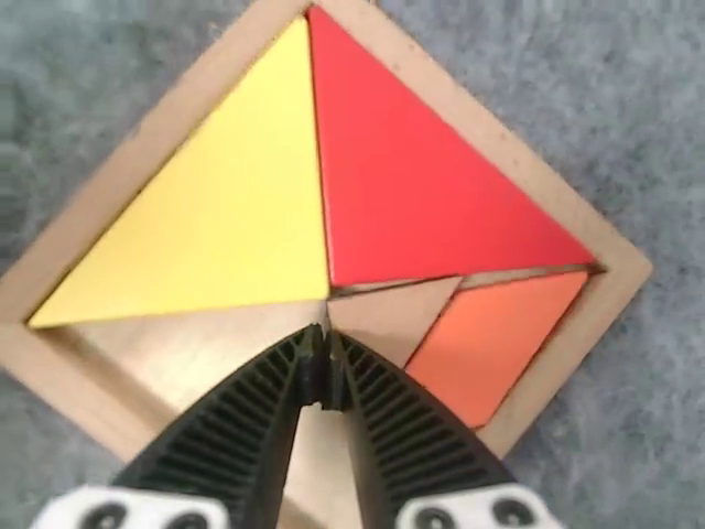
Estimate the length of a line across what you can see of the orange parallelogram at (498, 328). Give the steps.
Real span ≈ 2.6 cm
Edge pixels: (454, 297), (534, 354)
Span in the image = √((534 - 454)² + (354 - 297)²) = 98 px
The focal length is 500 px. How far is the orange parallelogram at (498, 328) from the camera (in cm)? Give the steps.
Distance = focal length · real span / span in the image = 500 · 2.6 / 98 = 13.3 cm
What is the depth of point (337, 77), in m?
0.123
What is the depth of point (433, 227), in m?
0.126
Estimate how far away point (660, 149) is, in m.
0.141
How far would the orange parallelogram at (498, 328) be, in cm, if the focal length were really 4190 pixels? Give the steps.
Distance = focal length · real span / span in the image = 4190 · 2.6 / 98 = 111.2 cm
